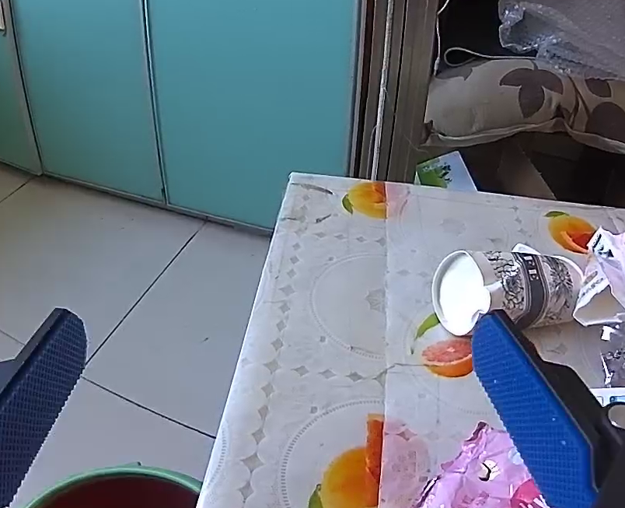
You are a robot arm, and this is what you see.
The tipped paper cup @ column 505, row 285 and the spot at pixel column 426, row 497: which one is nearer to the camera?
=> The spot at pixel column 426, row 497 is nearer.
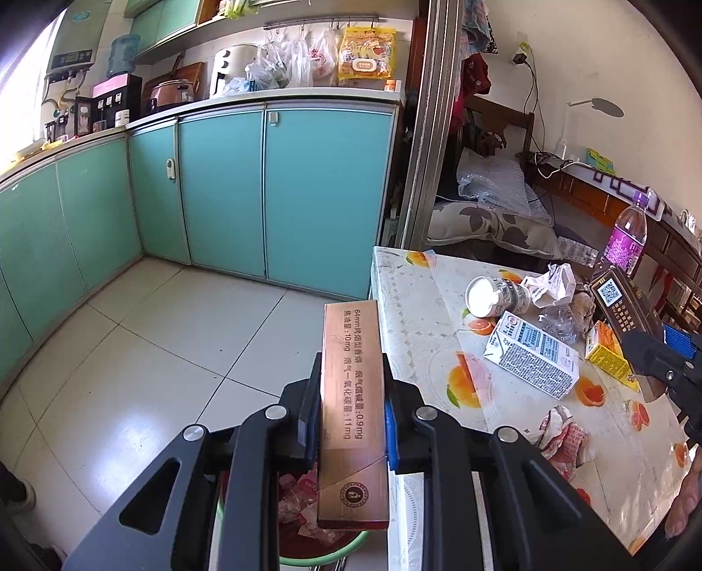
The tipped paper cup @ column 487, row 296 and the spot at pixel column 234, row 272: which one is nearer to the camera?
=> The tipped paper cup @ column 487, row 296 is nearer.
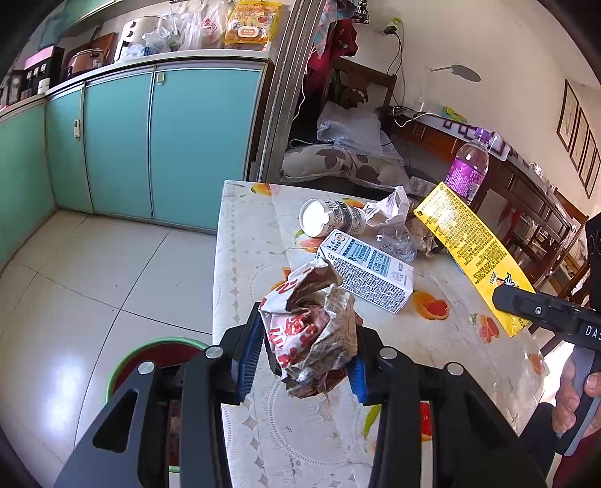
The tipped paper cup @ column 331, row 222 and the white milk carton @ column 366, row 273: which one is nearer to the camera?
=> The white milk carton is nearer.
